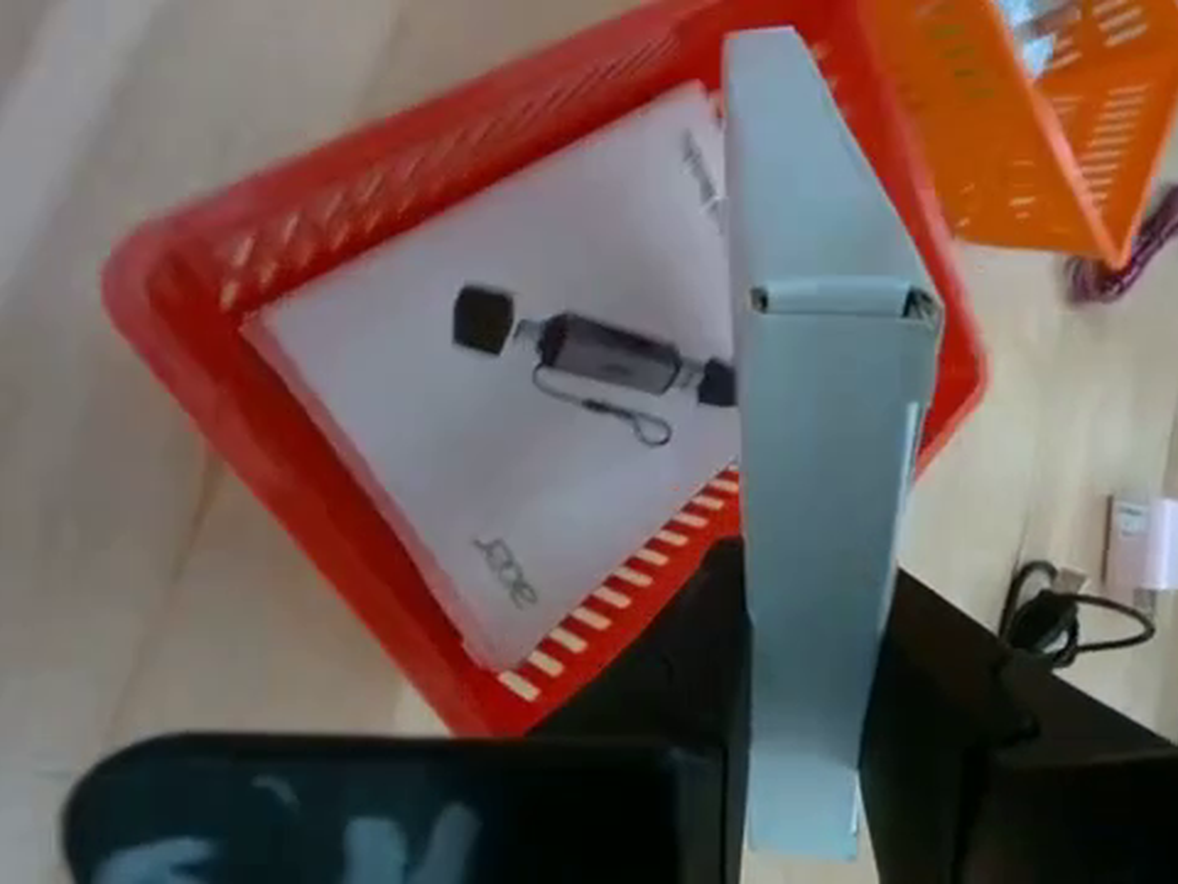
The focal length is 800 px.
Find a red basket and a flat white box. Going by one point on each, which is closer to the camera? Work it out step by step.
Red basket: at (283, 320), depth ≈ 11.8 cm
Flat white box: at (811, 492), depth ≈ 7.0 cm
Compare the depths: 7.0 < 11.8
Closer to the camera: flat white box
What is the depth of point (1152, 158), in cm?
27.2
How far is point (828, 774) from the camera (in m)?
0.09
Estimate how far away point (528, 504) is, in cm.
14.2
